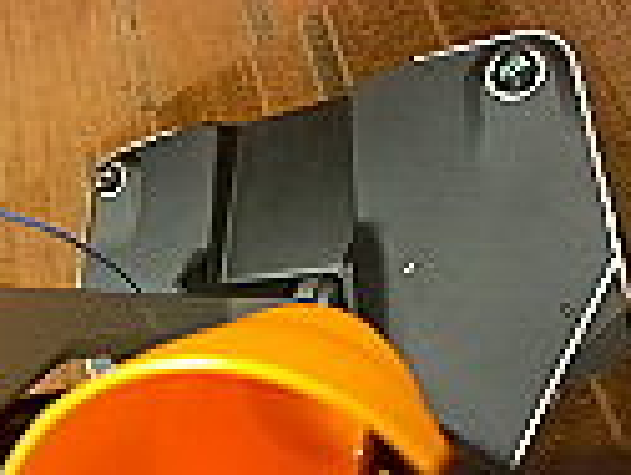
1. From where the camera is, is point 103,169 the more distant one compared to the orange bowl seen at 229,406? Answer in JSON.
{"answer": true}
2. From where the camera is, is point 340,88 the more distant one compared to point 593,169? Answer in JSON.
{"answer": true}
3. From where the camera is, is point 345,144 the more distant one compared to point 371,189? Answer in JSON.
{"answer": true}
4. From where the camera is, is point 229,224 the more distant one compared to point 68,169? Answer in JSON.
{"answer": false}
5. Could you work out the distance between the orange bowl seen at 229,406 and point 103,169, in centimeters? Answer in JSON.
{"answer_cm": 60.8}
6. Based on this photo, what's the distance between point 371,189 and point 593,169, in centimeters? Answer in JSON.
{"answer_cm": 20.2}
